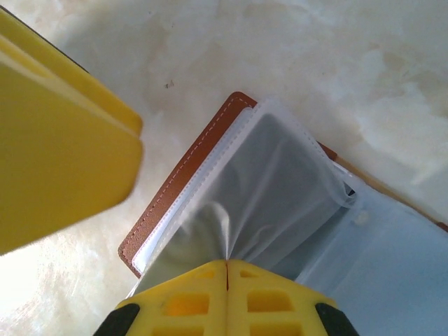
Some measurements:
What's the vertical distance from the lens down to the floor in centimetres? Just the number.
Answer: 12.8
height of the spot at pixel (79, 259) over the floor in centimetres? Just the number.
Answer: 0.0
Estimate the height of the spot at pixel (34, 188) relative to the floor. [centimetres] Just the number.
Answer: 9.5
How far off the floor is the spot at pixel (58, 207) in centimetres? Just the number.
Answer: 9.0
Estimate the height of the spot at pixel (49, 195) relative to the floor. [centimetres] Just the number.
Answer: 9.2
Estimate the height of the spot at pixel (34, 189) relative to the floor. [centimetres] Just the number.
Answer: 9.5
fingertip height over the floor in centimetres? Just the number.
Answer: 3.4
